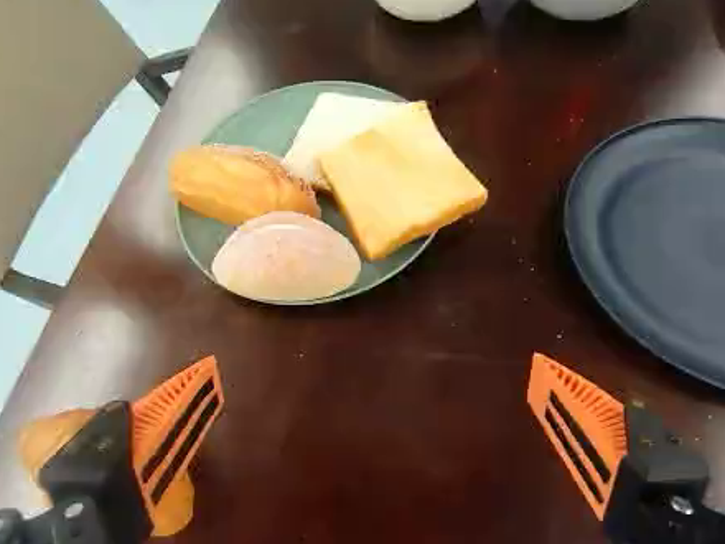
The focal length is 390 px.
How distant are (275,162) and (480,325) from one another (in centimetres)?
21.3

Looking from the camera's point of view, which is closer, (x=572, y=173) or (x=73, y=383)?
(x=73, y=383)

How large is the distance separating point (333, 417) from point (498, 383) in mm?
125

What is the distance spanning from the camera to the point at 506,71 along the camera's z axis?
434 mm

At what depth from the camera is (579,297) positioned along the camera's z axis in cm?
30.8

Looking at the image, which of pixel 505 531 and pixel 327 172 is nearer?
pixel 505 531

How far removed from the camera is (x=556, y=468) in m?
0.255

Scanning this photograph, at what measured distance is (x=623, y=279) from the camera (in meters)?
0.303

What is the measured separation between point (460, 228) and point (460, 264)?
37mm

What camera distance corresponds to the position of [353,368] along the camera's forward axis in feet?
0.993

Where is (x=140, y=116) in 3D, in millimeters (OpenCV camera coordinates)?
(-888, -626, 1614)

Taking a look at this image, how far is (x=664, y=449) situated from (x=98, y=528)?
157mm

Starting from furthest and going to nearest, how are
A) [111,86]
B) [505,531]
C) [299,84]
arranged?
[111,86], [299,84], [505,531]

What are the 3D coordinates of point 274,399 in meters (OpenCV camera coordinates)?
(-0.067, 0.097, 0.299)

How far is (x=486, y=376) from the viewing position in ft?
0.946

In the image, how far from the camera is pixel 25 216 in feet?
1.964

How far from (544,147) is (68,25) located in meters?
0.682

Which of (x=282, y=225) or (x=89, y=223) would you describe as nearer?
(x=282, y=225)

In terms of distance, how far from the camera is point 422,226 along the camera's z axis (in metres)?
0.317

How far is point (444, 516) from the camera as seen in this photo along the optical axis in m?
0.250

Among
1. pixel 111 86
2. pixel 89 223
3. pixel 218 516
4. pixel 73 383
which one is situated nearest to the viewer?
pixel 218 516

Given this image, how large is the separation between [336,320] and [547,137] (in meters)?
0.276

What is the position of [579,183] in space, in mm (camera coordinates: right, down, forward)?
(190, -78, 340)
